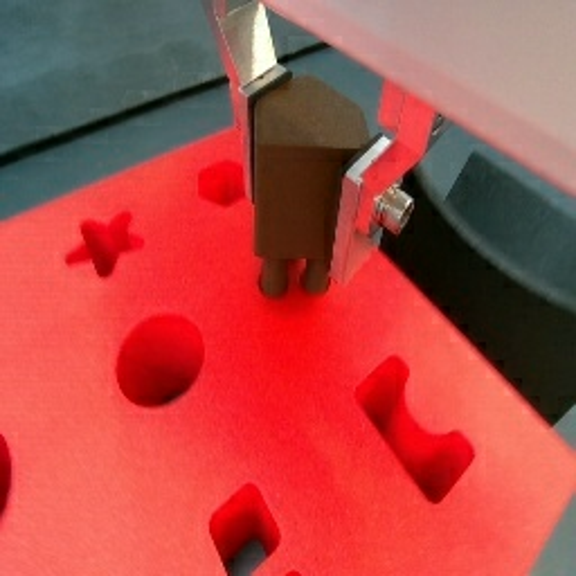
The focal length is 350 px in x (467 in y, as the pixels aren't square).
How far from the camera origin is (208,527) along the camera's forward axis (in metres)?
0.109

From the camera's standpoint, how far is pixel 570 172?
5.6 centimetres

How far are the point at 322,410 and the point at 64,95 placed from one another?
0.322 m

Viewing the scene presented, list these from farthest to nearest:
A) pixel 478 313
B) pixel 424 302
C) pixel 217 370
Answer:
pixel 478 313
pixel 424 302
pixel 217 370

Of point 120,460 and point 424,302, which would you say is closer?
point 120,460

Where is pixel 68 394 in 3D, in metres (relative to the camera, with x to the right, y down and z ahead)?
(-0.080, 0.030, 0.132)

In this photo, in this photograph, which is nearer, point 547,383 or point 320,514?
point 320,514

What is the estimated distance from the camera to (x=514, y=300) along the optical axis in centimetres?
16.6

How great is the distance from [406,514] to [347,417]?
0.030 meters

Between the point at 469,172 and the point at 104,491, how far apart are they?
27.1 centimetres

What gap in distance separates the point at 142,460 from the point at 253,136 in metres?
0.095

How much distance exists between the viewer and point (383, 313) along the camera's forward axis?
6.16 inches

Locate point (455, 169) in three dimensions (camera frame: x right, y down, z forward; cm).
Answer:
(15.5, -8.0, 31.1)

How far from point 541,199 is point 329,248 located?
18.5 cm

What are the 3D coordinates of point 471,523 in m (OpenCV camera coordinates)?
(0.061, 0.056, 0.112)

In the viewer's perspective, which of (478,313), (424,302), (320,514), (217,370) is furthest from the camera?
(478,313)

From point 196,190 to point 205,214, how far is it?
0.019 metres

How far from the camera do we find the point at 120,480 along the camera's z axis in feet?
0.383

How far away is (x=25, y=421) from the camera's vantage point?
4.93 inches

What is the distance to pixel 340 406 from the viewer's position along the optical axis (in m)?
0.133

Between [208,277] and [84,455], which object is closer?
[84,455]

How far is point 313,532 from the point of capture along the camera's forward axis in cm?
11.0

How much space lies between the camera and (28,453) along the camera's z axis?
0.120 m
